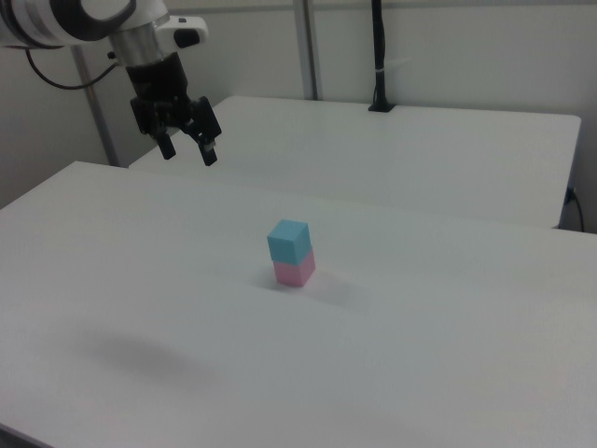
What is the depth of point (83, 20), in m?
0.645
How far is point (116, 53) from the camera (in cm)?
76.3
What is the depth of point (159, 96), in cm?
78.7
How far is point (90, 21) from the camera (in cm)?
65.0
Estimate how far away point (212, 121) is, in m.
0.814
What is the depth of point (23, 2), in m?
0.650
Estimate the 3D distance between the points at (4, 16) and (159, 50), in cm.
18.4
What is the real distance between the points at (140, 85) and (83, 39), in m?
0.126
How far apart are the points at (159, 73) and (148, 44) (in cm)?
4.2
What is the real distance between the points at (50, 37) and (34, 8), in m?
0.037
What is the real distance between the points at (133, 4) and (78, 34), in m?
0.086
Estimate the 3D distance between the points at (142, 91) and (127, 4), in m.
0.133
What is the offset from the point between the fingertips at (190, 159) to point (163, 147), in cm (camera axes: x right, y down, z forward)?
-4.4, -1.9, 0.9
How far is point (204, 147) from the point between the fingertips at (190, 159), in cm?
6.0
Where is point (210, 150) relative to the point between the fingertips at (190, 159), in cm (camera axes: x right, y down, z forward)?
3.8, -0.7, -4.7
